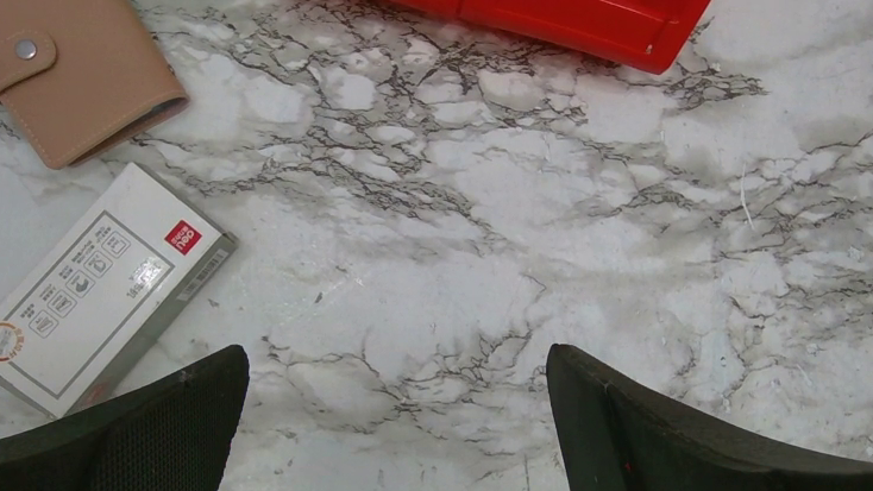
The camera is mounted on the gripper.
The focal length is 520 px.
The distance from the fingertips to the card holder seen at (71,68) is 0.23 m.
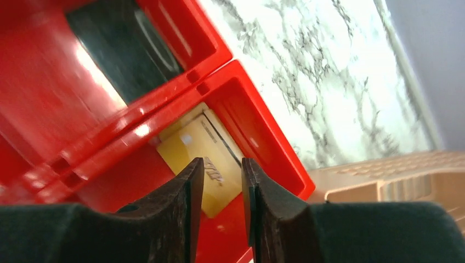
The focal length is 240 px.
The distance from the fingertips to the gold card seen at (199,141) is 0.08 m.
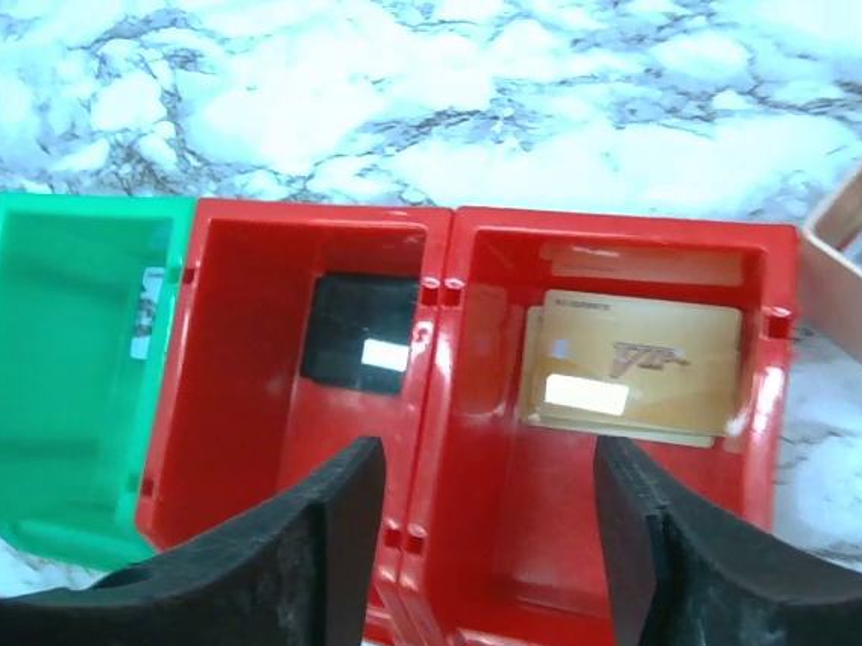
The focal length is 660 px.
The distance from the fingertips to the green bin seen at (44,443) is 0.31 m.
